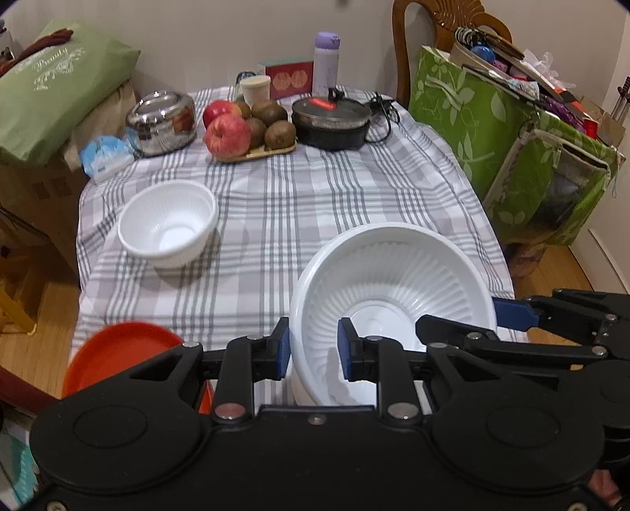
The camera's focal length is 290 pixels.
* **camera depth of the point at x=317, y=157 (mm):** 505
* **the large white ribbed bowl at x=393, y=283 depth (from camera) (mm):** 200
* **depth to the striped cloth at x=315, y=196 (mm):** 438
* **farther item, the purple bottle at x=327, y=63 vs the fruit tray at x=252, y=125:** purple bottle
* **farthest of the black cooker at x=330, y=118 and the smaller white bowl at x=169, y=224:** black cooker
